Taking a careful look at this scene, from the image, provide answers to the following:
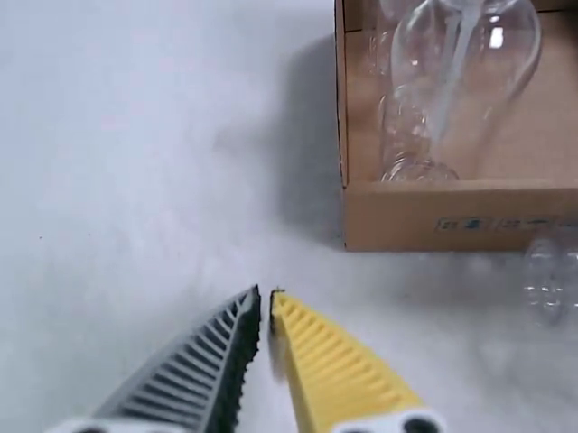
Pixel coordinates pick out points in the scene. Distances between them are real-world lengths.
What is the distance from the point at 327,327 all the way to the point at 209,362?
3.2 cm

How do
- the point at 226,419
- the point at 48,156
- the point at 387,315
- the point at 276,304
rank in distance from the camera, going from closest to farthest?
the point at 226,419 < the point at 276,304 < the point at 387,315 < the point at 48,156

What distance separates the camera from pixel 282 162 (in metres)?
0.20

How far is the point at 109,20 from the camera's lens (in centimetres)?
27.0

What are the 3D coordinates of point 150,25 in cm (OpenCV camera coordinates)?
(-8.9, -12.3, 26.1)

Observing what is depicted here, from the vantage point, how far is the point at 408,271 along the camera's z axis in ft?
0.56

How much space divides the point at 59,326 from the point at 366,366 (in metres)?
0.15

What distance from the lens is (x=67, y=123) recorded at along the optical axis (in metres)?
0.24

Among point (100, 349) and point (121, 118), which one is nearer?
point (100, 349)

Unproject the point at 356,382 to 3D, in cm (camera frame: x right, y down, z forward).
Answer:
(1.5, 3.6, 9.0)

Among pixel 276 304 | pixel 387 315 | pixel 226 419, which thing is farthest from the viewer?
pixel 387 315

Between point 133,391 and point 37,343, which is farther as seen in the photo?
point 37,343

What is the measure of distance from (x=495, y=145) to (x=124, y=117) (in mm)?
194

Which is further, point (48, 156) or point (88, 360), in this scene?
point (48, 156)

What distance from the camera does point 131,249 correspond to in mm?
194

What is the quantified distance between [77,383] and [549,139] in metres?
0.23

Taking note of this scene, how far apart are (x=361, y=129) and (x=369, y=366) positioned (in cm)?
13.4

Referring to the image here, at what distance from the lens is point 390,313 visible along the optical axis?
0.535 ft

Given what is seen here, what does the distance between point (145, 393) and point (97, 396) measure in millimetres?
105

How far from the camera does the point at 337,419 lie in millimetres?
80

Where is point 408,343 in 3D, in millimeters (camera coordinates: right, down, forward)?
(46, 48, 158)

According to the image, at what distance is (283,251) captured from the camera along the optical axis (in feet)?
0.60

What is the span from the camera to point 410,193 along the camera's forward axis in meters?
0.13
